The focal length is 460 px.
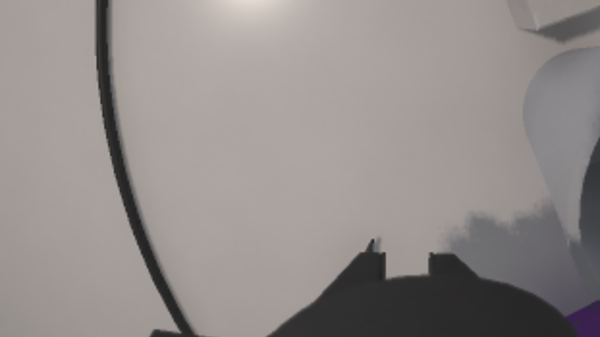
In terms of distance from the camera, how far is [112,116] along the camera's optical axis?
224 mm

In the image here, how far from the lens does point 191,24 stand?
0.202 m

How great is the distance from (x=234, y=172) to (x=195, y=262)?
0.199 feet

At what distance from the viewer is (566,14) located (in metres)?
0.131

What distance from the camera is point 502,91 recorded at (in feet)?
0.586

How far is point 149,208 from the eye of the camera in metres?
0.241

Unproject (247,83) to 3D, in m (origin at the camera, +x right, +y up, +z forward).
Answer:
(-0.024, 0.038, 0.205)

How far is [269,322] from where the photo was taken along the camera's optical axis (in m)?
0.247

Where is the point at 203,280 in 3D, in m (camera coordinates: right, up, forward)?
(-0.054, -0.061, 0.247)

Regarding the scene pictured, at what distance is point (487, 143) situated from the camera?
0.615 ft

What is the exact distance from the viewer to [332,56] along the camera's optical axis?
19.2 cm

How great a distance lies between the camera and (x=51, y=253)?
0.275 meters

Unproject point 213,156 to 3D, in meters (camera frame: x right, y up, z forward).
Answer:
(-0.042, 0.005, 0.221)
